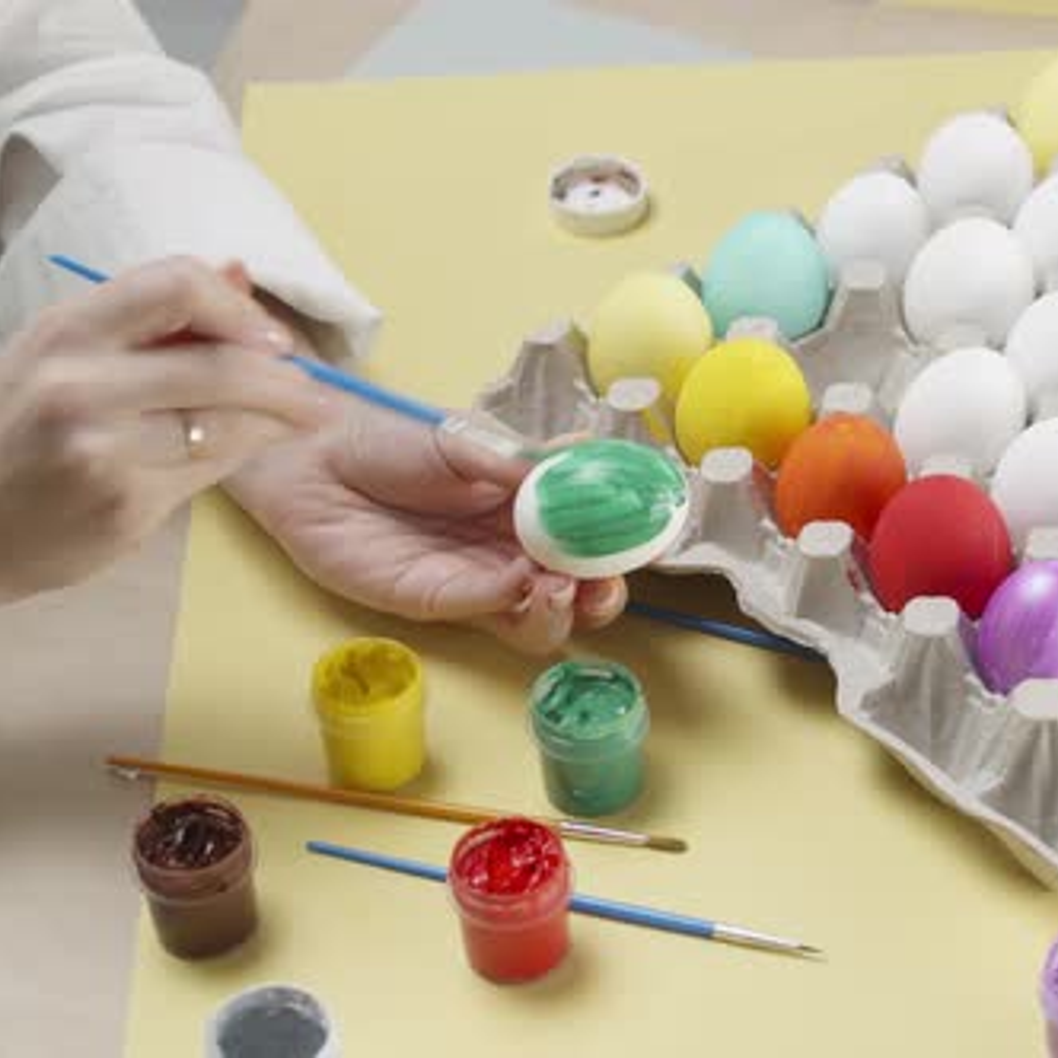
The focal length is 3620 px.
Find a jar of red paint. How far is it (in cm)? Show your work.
Position in the image: (511, 900)
Opposite edges: (505, 820), (521, 979)
Apparent size = sqrt((521 - 505)**2 + (979 - 820)**2) = 160 px
Physical size ~ 4.9 cm
Distance = focal length * physical size / apparent size = 3620 * 4.9 / 160 = 110.9 cm
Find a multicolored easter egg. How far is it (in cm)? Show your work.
Position in the image: (600, 508)
Opposite edges: (517, 527), (686, 489)
Apparent size = sqrt((686 - 517)**2 + (527 - 489)**2) = 173 px
Physical size ~ 5.6 cm
Distance = focal length * physical size / apparent size = 3620 * 5.6 / 173 = 117.2 cm
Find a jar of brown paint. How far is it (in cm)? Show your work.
Position in the image: (195, 874)
Opposite edges: (183, 801), (208, 957)
Apparent size = sqrt((208 - 183)**2 + (957 - 801)**2) = 158 px
Physical size ~ 4.9 cm
Distance = focal length * physical size / apparent size = 3620 * 4.9 / 158 = 112.3 cm
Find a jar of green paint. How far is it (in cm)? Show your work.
Position in the image: (587, 734)
Opposite edges: (581, 661), (597, 814)
Apparent size = sqrt((597 - 581)**2 + (814 - 661)**2) = 154 px
Physical size ~ 4.9 cm
Distance = focal length * physical size / apparent size = 3620 * 4.9 / 154 = 115.2 cm
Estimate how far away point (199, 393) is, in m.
1.096
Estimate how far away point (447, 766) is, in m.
1.180
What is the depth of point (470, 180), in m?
1.465
